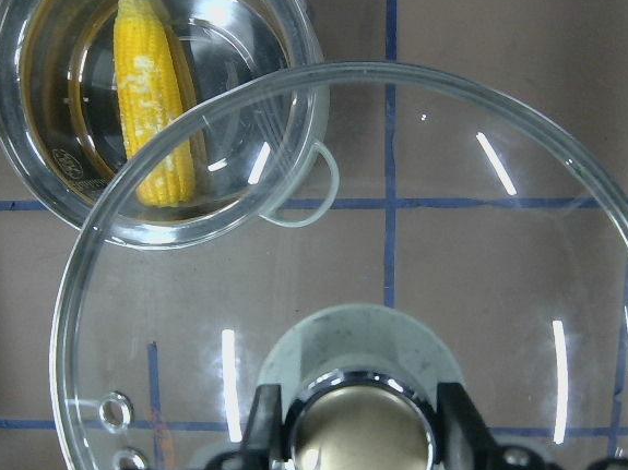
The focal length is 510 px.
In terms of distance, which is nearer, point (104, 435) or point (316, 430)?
point (316, 430)

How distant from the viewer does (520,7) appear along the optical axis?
0.460m

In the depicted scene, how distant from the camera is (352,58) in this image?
476 mm

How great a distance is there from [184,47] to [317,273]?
0.242m

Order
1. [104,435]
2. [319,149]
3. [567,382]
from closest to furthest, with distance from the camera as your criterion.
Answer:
[104,435] < [319,149] < [567,382]

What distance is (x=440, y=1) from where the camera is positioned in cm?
46.3

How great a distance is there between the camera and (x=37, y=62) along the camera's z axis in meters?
0.391

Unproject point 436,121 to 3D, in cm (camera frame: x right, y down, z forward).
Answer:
(11.3, -10.5, 46.6)

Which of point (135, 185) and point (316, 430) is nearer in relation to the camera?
point (316, 430)

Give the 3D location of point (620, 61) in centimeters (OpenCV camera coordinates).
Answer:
(28.3, -16.1, 46.2)

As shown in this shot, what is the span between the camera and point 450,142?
468 mm

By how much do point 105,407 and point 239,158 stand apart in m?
0.233

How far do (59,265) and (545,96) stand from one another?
0.508m

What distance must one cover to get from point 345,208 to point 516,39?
8.75 inches

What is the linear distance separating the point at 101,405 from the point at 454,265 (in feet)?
1.192

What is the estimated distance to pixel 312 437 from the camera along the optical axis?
0.140m

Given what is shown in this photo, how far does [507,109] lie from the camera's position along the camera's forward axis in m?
0.194

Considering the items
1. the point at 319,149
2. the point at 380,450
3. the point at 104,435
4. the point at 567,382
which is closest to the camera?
the point at 380,450

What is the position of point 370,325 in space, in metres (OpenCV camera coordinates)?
(0.018, 0.029, 0.161)

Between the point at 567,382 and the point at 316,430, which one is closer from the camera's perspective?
the point at 316,430

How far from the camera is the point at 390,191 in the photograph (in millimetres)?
493

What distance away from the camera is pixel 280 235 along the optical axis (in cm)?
48.1

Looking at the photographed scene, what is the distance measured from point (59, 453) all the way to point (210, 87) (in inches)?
16.88
